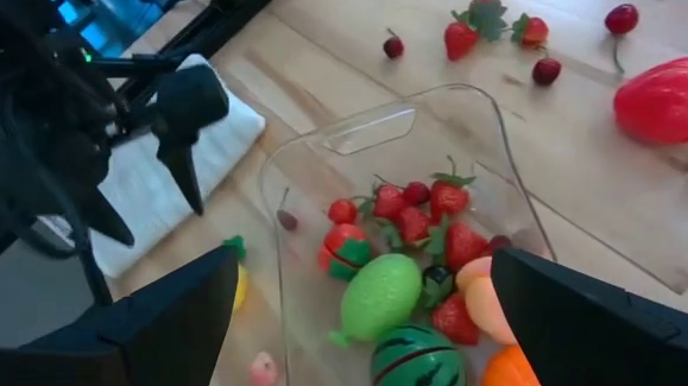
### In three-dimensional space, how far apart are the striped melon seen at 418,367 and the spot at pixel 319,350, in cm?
11.4 cm.

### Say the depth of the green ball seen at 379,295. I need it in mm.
272 mm.

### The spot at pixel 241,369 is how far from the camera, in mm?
333 mm.

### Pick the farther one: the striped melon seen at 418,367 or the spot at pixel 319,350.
The spot at pixel 319,350.

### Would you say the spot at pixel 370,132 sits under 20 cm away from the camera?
Nope.

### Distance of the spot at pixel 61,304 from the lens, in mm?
442 mm.

